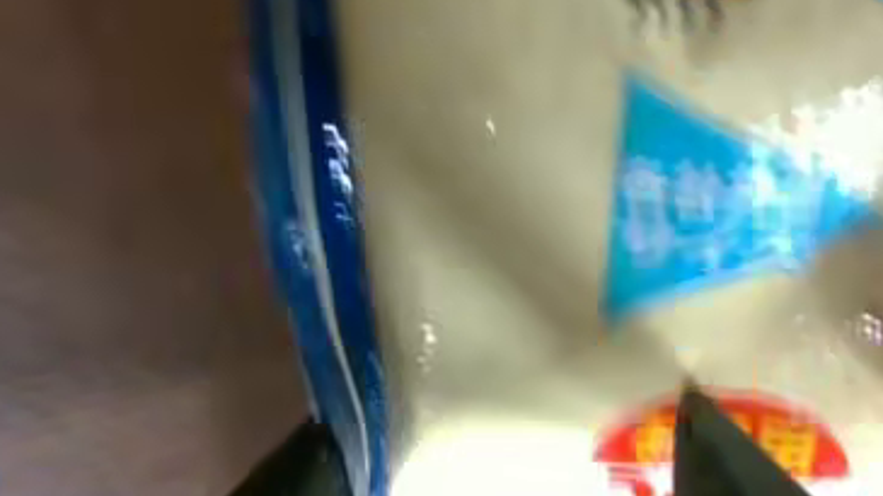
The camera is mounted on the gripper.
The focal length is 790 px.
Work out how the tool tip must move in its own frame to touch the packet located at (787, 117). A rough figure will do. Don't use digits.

Four centimetres to the right / three centimetres up / three centimetres forward.

